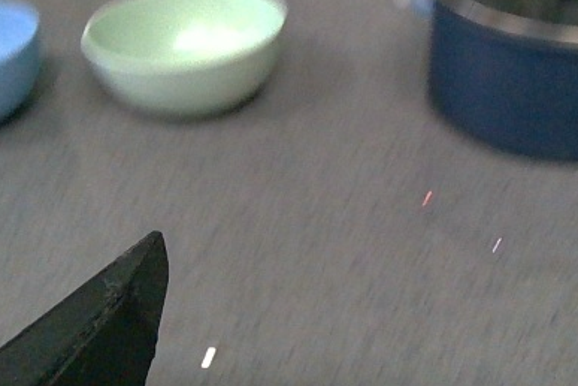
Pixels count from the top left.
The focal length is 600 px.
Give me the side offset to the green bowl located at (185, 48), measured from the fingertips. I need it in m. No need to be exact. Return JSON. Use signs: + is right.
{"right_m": -0.14}

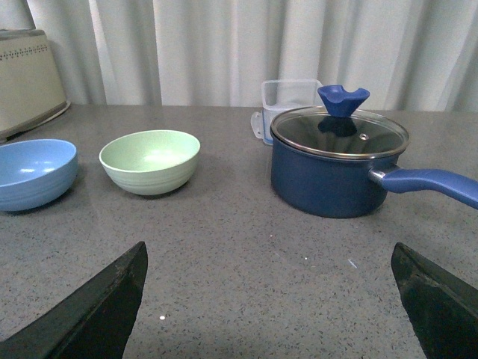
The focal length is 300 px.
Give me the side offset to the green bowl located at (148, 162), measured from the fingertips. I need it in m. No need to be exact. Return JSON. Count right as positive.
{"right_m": -0.15}

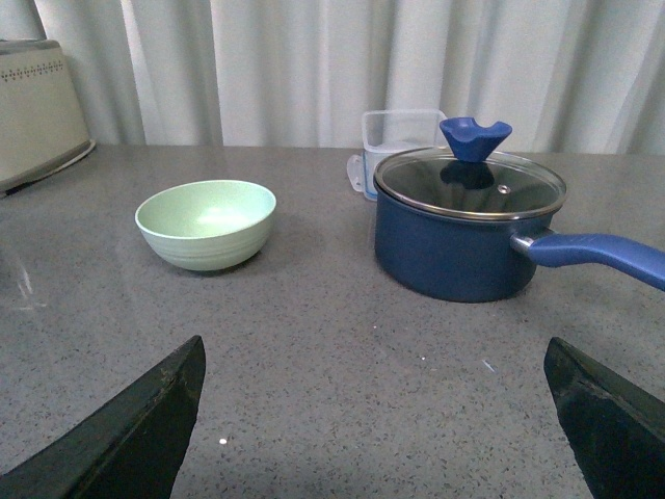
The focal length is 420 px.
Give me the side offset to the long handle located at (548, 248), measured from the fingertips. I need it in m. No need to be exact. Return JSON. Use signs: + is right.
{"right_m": 0.15}

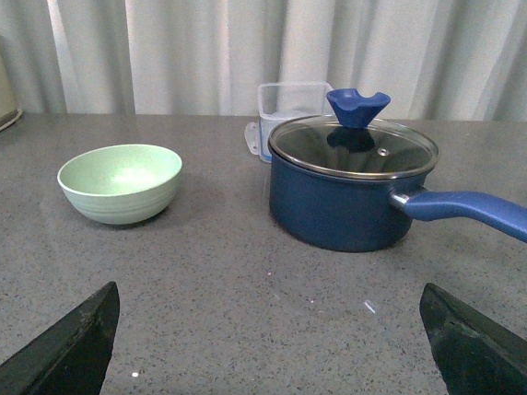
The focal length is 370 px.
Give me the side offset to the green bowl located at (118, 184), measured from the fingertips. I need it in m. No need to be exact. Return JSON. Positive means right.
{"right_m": -0.15}

